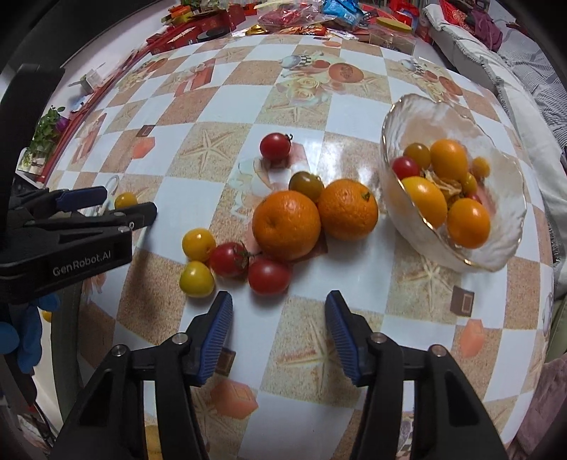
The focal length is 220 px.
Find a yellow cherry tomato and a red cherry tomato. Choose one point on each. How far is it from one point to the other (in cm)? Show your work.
Yellow cherry tomato: at (197, 243), depth ≈ 12.6 cm
Red cherry tomato: at (268, 277), depth ≈ 11.7 cm
Gap across the image ≈ 4.7 cm
Depth gap = 12.6 - 11.7 = 0.9 cm
Distance = √(gap across the image² + depth gap²) = √(4.7² + 0.9²) = 4.8 cm
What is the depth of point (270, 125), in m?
0.171
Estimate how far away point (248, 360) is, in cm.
11.9
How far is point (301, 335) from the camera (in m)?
0.121
